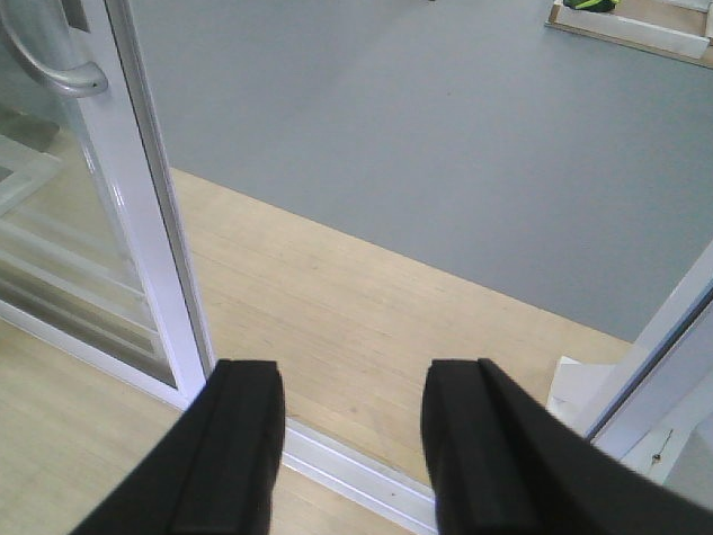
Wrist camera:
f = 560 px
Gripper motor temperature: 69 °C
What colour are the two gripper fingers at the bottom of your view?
The gripper fingers are black.
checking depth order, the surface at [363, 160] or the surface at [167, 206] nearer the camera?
the surface at [167, 206]
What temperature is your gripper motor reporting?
The gripper motor is reporting 69 °C.
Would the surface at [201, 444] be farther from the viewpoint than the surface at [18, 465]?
no
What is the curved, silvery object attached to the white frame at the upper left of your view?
A door handle
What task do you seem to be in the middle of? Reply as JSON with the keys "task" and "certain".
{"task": "going through or opening a glass door", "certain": false}
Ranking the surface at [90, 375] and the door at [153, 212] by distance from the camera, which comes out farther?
the surface at [90, 375]
